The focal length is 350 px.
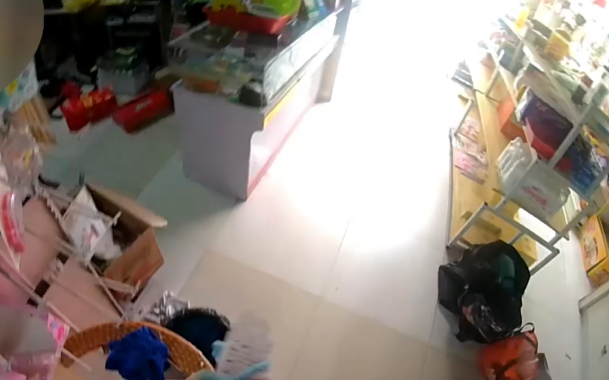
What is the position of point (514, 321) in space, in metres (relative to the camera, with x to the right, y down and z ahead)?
(1.051, 0.546, 1.365)

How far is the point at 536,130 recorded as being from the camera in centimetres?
137.1

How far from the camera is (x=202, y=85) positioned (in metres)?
1.38

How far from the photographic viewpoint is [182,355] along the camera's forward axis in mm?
737

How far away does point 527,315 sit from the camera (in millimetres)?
3683

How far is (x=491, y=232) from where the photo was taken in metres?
1.82

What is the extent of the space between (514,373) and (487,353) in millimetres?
184

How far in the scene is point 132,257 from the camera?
1.01 meters

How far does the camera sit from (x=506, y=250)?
168.5 centimetres

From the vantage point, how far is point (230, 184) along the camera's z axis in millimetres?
1680

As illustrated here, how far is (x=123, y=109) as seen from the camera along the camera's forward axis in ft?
6.87

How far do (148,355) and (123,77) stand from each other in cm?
211.5

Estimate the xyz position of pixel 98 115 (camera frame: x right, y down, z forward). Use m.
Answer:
(-1.348, -0.582, 2.025)

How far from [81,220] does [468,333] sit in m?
1.68

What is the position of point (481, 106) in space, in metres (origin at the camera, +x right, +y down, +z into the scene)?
(1.229, -0.633, 2.137)
